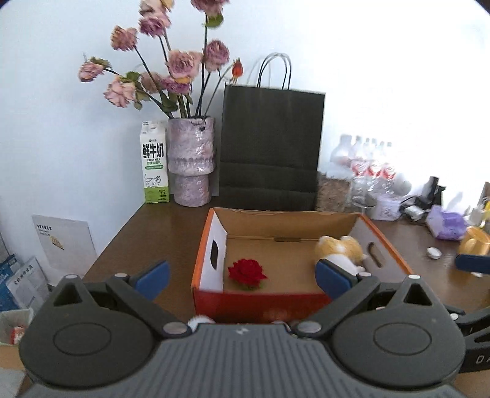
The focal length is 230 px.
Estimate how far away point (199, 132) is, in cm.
53.9
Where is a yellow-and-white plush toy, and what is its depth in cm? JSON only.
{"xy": [340, 249], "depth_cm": 36.8}
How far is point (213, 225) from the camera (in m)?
0.43
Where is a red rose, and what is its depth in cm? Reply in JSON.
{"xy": [247, 270], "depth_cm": 35.6}
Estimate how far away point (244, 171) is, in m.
0.59
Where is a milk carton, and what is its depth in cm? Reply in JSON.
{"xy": [155, 167], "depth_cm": 59.5}
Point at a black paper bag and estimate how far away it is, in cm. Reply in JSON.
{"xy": [269, 147], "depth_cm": 56.2}
